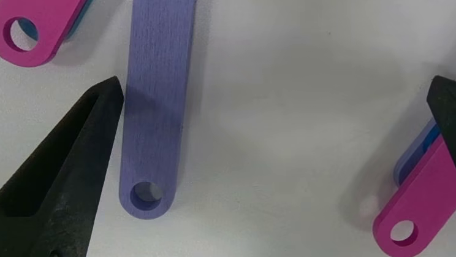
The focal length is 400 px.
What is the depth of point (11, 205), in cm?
7.6
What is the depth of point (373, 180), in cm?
14.2
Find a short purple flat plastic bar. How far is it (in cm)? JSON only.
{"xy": [159, 77], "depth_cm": 12.2}
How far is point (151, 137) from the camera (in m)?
0.125
